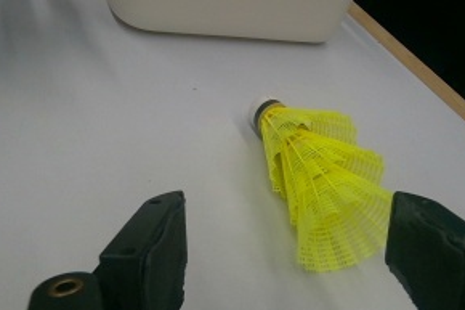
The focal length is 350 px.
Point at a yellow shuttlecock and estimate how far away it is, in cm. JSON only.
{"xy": [324, 172], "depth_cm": 18.8}
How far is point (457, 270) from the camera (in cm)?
7.2
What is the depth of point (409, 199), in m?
0.093
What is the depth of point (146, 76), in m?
0.269
